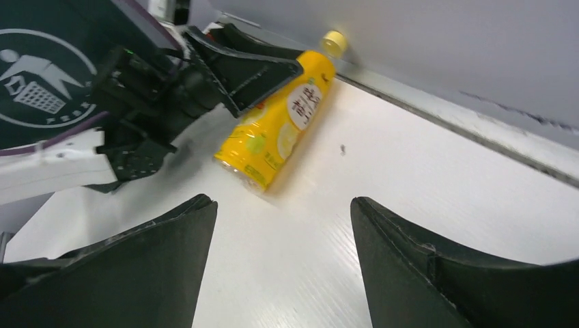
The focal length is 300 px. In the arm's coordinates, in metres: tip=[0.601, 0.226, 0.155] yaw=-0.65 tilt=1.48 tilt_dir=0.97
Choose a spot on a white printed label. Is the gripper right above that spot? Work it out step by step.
White printed label: at (304, 98)
Spot straight below the gripper: (363, 264)
Gap right in the image ≈ -0.031 m
Gap up in the image ≈ 0.178 m
Image right, in the arm's axes = (cos(yaw), sin(yaw)) = (cos(-0.65), sin(-0.65)) = (0.796, -0.605)
Image up, in the arm's axes = (-sin(yaw), cos(yaw)) = (0.605, 0.796)
Move = gap right × image right + gap up × image up = -0.031 × (0.796, -0.605) + 0.178 × (0.605, 0.796) = (0.083, 0.160) m
Target = tip + move = (0.601, 0.226) + (0.083, 0.160) = (0.684, 0.386) m
Length of the move = √(0.083² + 0.160²) = 0.180 m
Lined up (within 0.02 m)? 0.180 ≥ 0.02, so no
